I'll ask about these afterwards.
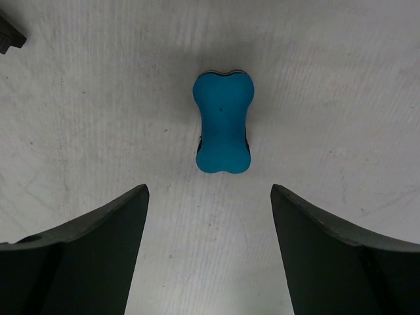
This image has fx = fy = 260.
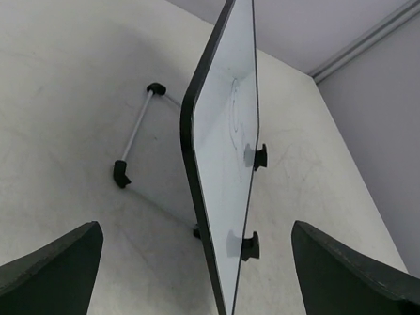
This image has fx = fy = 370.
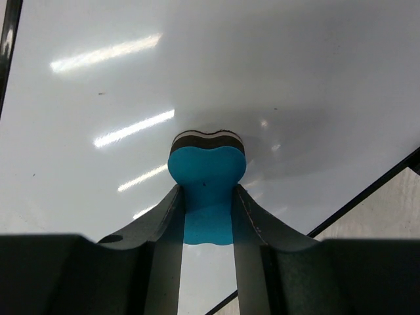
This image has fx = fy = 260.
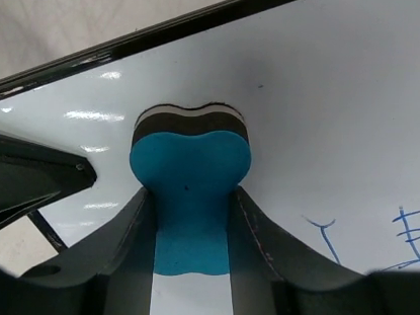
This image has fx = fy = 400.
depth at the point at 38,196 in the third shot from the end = 10.4 in
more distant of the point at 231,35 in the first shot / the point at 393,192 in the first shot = the point at 393,192 in the first shot
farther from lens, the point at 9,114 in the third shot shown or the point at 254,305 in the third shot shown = the point at 9,114 in the third shot shown
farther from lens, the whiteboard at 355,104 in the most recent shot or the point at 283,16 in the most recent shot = the whiteboard at 355,104 in the most recent shot
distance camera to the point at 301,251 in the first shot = 3.9 in
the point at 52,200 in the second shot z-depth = 10.7 in
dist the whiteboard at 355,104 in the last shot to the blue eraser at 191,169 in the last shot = 2.5 in
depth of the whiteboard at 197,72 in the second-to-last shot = 4.9 in
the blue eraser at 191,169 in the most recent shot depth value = 5.4 in
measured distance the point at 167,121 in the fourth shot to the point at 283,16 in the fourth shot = 1.9 in
